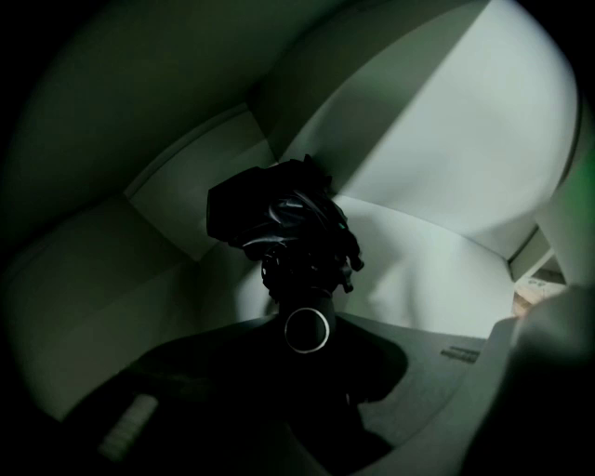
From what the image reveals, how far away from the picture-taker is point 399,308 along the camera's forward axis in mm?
103

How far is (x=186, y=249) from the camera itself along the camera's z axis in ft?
0.77

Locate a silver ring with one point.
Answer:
[308,330]

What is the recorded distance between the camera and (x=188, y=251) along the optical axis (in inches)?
9.30

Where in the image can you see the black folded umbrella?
(284, 224)

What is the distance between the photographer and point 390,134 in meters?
0.10

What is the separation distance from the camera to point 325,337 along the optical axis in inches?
2.88

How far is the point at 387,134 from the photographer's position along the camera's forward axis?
105mm

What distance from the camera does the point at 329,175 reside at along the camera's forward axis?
0.20 metres

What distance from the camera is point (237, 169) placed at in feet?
0.79
